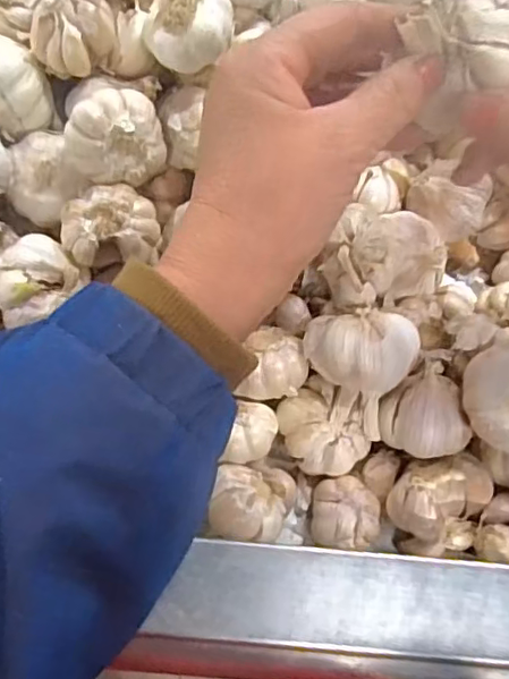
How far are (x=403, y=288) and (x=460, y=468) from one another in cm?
9.9

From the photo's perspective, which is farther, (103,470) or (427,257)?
(427,257)

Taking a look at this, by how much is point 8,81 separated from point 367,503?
0.877 ft

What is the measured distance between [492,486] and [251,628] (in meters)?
0.137

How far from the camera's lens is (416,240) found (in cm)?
34.0

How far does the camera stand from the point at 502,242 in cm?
37.2

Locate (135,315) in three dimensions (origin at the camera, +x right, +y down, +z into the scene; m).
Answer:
(-0.039, -0.008, 0.208)

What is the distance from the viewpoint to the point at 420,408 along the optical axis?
0.999 ft

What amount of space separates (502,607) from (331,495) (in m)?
0.086

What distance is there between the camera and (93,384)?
0.198m

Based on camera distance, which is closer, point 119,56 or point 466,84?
point 466,84

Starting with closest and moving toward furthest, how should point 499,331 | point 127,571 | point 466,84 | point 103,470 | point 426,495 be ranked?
point 103,470
point 127,571
point 466,84
point 426,495
point 499,331

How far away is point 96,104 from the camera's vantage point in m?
0.285

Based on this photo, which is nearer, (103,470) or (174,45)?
(103,470)

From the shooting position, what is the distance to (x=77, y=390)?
19.7cm

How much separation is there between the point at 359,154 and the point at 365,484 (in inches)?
6.96

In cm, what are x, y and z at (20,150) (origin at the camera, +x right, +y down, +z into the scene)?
(-11.6, -9.4, 31.0)

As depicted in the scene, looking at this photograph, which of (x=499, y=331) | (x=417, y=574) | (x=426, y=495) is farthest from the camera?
(x=499, y=331)

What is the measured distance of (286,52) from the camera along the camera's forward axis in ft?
0.714

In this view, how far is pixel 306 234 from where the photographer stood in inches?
8.57

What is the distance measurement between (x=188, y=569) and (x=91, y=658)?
1.96 inches

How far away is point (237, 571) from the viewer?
10.27 inches

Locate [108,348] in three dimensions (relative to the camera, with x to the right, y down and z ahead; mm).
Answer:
(-47, 3, 203)
